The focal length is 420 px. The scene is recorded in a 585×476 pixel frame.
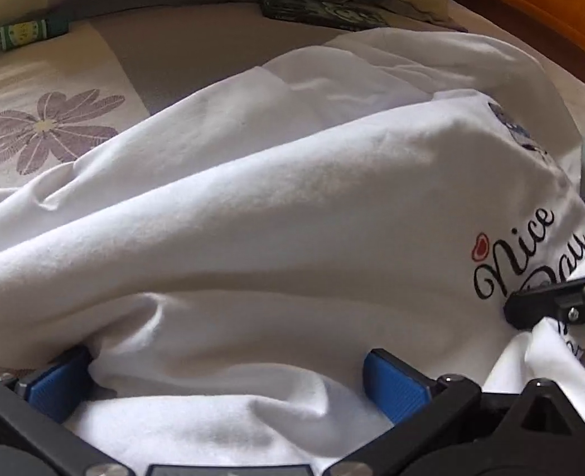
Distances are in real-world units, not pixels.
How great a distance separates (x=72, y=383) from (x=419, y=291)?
0.138m

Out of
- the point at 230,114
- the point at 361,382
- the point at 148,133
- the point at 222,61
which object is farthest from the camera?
the point at 222,61

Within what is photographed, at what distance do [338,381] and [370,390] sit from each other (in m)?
0.012

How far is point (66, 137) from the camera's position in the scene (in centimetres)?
22.7

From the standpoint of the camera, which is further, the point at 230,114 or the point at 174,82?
the point at 174,82

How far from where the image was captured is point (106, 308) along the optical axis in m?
0.122

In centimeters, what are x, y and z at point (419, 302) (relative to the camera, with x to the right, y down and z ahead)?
(5.4, 2.7, 17.0)

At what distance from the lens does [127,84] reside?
10.86 inches

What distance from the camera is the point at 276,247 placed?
5.85 inches

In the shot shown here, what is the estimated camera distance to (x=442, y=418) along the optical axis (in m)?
0.079

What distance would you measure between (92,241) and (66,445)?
78 millimetres

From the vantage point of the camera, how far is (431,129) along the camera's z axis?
18.9 cm

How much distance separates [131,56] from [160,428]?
310 mm

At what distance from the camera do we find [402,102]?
251mm

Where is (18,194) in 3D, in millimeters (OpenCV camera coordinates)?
(-121, -21, 156)

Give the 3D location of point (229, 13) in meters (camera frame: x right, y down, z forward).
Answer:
(-0.062, -0.250, 0.410)

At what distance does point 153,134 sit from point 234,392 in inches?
5.20

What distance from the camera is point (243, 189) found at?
146mm

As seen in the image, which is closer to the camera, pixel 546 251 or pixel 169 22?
pixel 546 251

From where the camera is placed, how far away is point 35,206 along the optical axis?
6.02 inches

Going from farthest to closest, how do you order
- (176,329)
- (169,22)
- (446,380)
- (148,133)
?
(169,22)
(148,133)
(176,329)
(446,380)

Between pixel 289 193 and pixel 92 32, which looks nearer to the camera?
pixel 289 193
